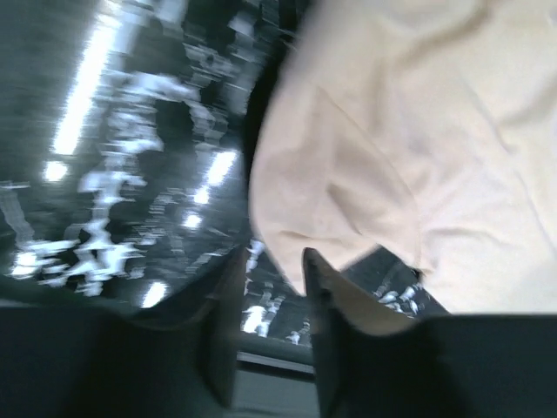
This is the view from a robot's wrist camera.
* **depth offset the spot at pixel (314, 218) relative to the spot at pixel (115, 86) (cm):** 6.7
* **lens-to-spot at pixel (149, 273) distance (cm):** 23.9
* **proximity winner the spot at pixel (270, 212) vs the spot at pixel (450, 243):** spot at pixel (270, 212)
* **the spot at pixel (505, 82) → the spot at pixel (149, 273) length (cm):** 28.0
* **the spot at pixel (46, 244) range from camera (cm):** 21.2
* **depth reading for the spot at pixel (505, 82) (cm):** 23.0
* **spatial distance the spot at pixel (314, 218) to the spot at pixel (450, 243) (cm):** 13.2
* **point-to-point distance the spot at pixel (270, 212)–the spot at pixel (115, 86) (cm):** 11.7
